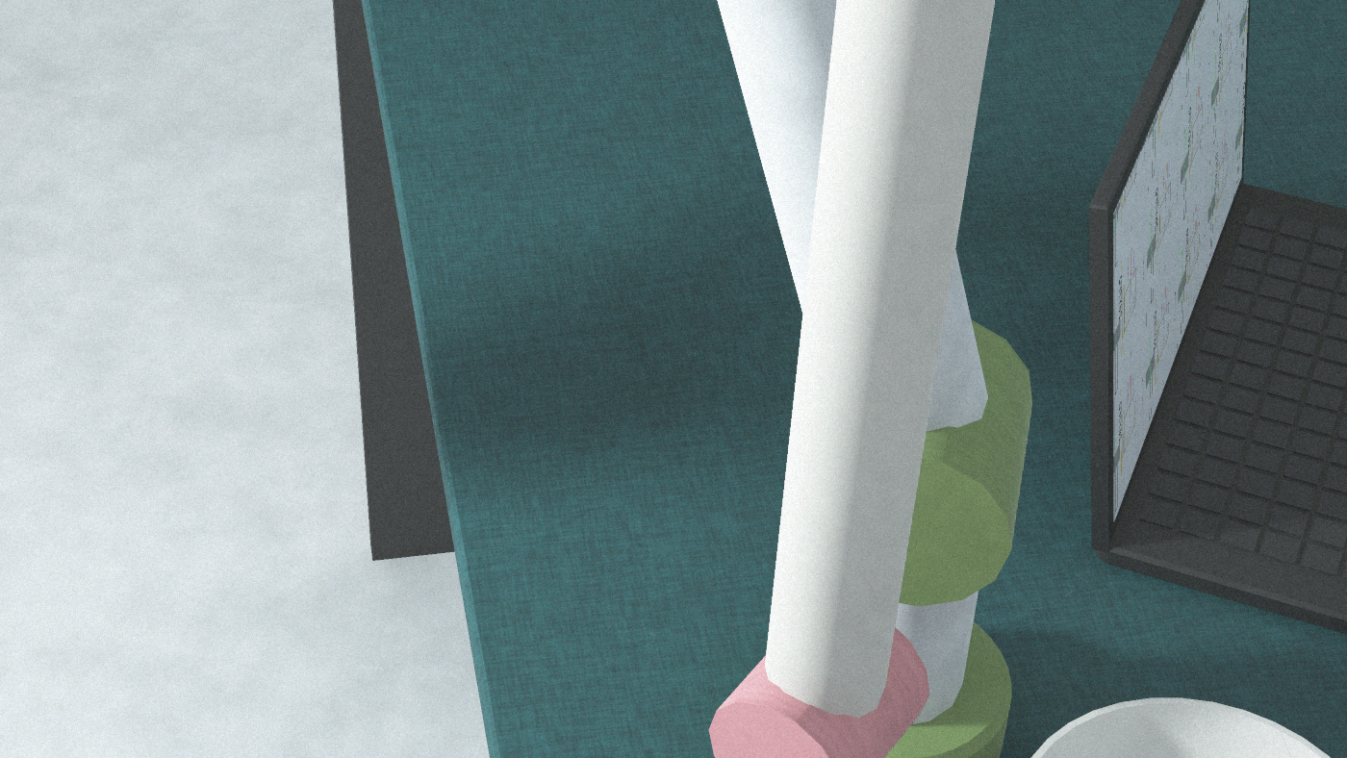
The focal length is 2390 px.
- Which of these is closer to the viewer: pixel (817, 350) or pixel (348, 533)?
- pixel (817, 350)
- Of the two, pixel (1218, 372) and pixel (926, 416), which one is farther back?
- pixel (1218, 372)
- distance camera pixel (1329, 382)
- 1.193 m
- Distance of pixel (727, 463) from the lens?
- 1.153 m
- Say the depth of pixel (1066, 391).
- 1.200 m
